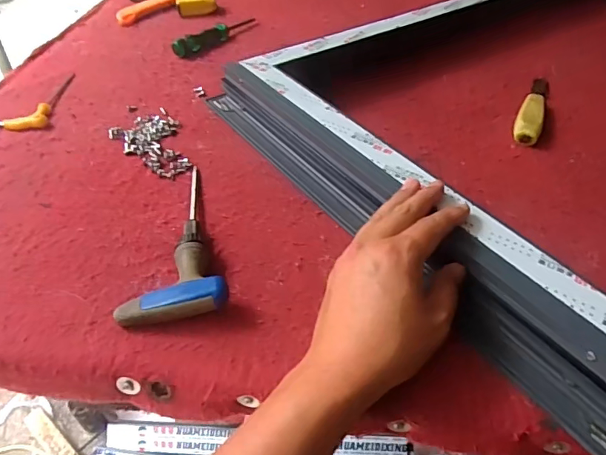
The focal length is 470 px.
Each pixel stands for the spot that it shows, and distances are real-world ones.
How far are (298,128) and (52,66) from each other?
443 mm

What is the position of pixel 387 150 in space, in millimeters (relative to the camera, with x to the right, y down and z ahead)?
(84, -77, 467)

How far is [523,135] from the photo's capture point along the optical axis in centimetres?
58.3

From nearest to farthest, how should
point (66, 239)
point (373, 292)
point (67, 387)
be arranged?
point (373, 292) < point (67, 387) < point (66, 239)

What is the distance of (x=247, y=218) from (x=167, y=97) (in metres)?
0.282

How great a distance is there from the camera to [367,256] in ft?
1.111

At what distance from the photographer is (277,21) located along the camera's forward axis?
0.846 metres

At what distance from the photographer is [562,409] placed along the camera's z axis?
0.342 m

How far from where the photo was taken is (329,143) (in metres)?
0.493

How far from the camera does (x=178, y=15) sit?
2.828ft

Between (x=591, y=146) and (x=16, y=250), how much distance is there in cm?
66.0

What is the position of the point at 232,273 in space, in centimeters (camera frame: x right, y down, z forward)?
(-6.4, 4.2, 42.7)

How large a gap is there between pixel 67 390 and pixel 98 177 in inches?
9.48

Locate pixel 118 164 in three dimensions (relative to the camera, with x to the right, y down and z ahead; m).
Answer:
(-0.211, -0.073, 0.539)

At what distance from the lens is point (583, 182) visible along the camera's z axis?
0.542m

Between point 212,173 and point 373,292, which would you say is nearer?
point 373,292

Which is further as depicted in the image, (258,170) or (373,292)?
(258,170)

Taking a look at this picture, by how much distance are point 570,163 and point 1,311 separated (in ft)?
2.032

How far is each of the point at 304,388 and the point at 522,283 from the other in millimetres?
184

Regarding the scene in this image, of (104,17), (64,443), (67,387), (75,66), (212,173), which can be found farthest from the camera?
(64,443)

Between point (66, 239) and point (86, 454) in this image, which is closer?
point (66, 239)

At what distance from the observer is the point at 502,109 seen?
2.100 feet

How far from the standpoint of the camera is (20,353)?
0.372 meters
